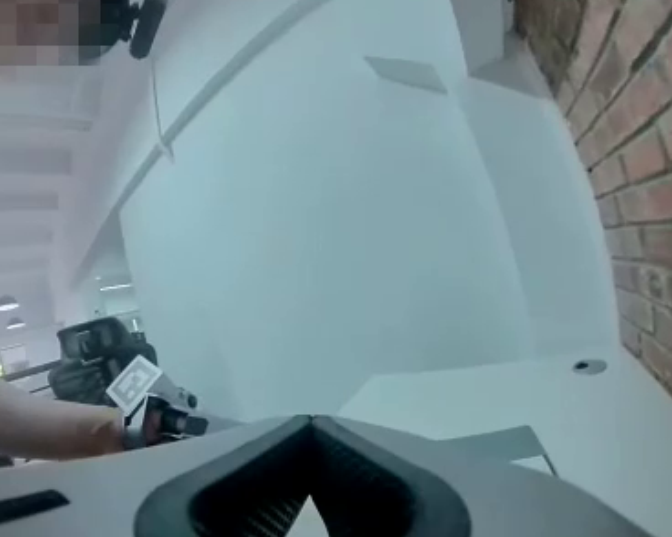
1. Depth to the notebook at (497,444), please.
The depth is 31.0 cm.
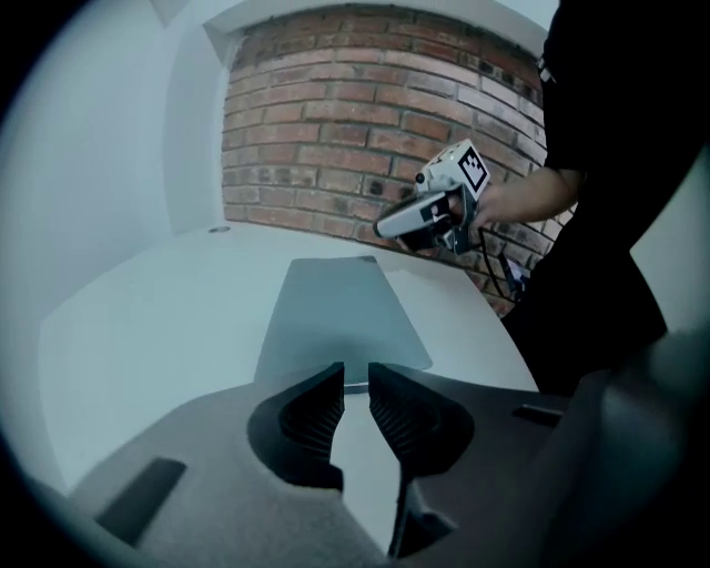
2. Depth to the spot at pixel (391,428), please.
The depth is 7.7 cm.
